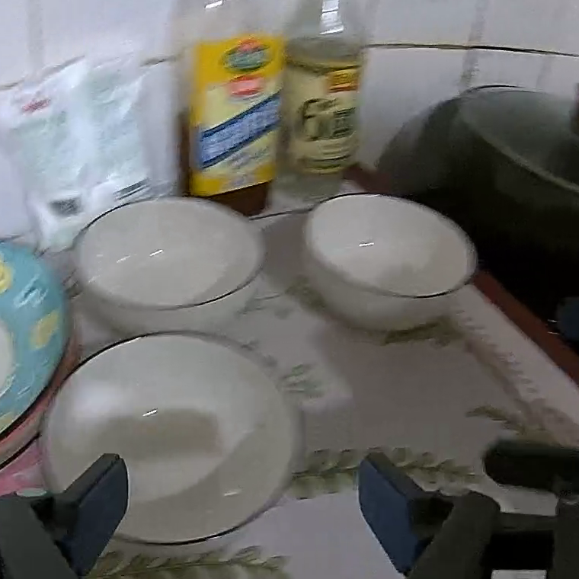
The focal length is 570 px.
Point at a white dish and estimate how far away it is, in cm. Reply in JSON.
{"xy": [203, 427], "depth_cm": 31.3}
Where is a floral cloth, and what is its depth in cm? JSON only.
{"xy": [487, 382], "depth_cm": 36.4}
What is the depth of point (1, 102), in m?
0.384
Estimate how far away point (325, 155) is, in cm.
48.0
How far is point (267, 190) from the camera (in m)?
0.487
